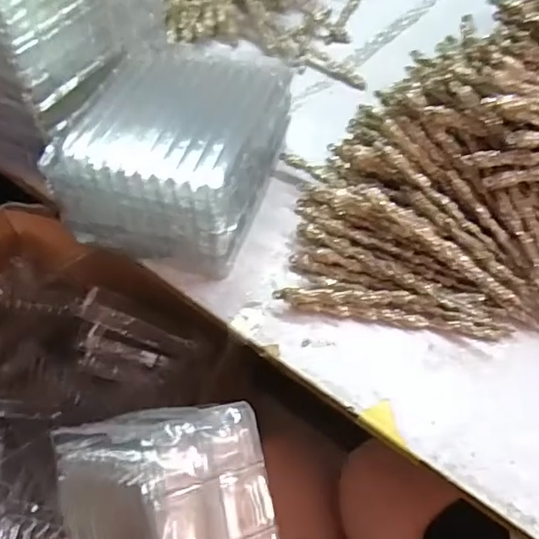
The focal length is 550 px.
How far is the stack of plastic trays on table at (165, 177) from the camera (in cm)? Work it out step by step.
Edges: (50, 140), (261, 202)
Real size ≈ 18.6 cm
Apparent size = sqrt((261 - 50)^2 + (202 - 140)^2) = 220 px
Depth = focal length * real size / apparent size = 550 * 18.6 / 220 = 46.5 cm
